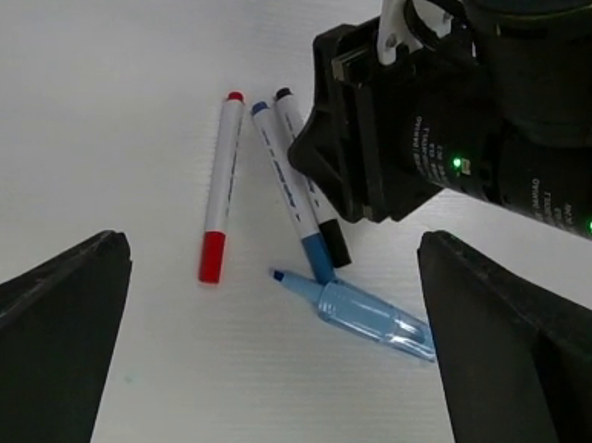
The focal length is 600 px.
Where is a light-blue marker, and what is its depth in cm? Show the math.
Position in the image: (344, 305)
Endpoints: (347, 328), (365, 291)
Size in pixels = sqrt((365 - 347)^2 + (328 - 291)^2) = 41 px
Physical size ≈ 2.5 cm
Distance = focal length * physical size / size in pixels = 600 * 2.5 / 41 = 36.6 cm
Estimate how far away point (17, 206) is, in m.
0.346
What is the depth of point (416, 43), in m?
0.265
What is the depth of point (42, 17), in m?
0.379
